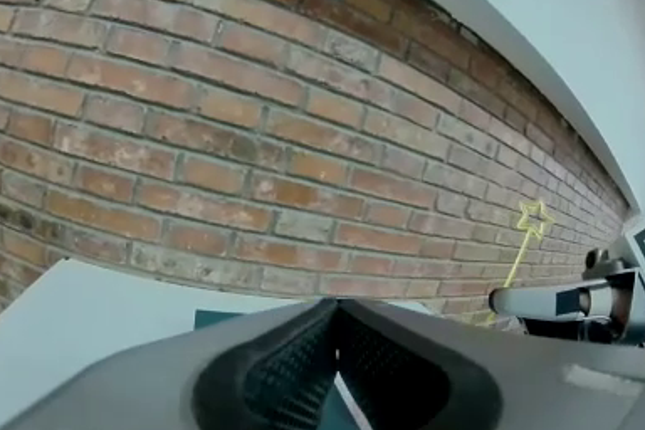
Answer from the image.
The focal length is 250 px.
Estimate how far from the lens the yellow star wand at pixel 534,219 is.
0.754 m
